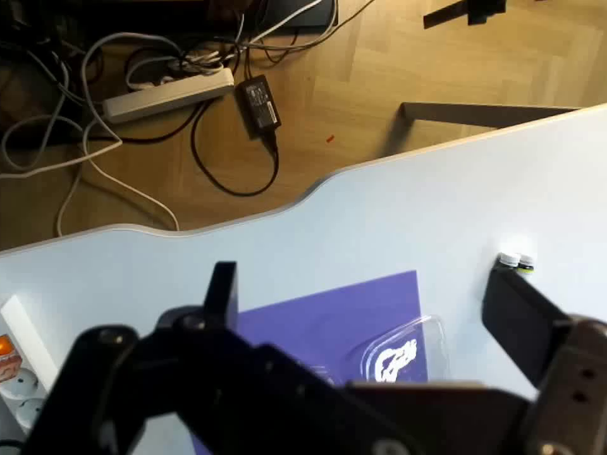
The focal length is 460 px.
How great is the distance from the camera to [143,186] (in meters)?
1.266

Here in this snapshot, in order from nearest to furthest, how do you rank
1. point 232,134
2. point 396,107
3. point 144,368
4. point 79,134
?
point 144,368
point 79,134
point 232,134
point 396,107

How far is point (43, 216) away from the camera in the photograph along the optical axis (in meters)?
1.208

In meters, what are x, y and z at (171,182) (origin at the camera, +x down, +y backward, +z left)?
(-0.127, -1.283, 0.372)

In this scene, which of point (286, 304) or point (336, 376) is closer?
point (286, 304)

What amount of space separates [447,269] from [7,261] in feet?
1.719

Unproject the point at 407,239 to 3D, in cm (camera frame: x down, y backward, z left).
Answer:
(1.6, -59.1, -13.0)

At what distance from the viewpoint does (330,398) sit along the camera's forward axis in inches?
3.30

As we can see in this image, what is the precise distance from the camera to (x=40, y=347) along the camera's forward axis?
506mm

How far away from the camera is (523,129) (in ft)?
1.944

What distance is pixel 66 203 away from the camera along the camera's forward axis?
3.987 feet

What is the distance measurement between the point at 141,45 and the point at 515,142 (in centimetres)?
93.7

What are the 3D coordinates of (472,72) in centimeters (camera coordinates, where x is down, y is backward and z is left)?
(-46.9, -143.7, -50.6)

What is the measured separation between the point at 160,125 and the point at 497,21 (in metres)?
1.034

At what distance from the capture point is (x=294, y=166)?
53.83 inches

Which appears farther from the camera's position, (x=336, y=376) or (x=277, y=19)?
(x=277, y=19)

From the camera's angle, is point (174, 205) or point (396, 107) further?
point (396, 107)

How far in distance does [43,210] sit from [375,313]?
100.3 centimetres

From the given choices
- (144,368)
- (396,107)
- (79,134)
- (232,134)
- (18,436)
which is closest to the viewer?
(144,368)

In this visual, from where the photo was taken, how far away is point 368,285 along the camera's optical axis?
0.594 meters

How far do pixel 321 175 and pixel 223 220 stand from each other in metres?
0.321

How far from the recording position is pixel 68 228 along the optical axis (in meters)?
1.233

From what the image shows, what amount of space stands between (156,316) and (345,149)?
968 mm
